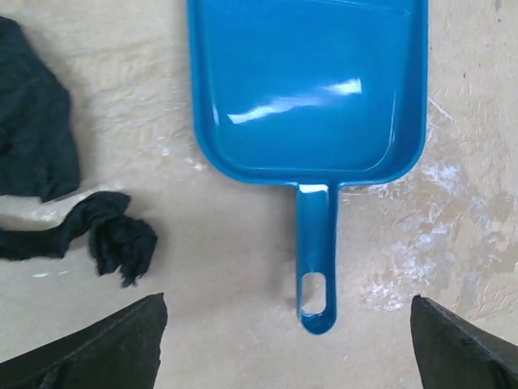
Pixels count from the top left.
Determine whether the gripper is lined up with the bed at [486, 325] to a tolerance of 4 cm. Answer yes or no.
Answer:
There isn't a bed in this view.
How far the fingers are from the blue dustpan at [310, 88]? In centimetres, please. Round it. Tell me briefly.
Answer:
roughly 12 cm
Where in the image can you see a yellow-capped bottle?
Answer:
No yellow-capped bottle in view, so I can't say.
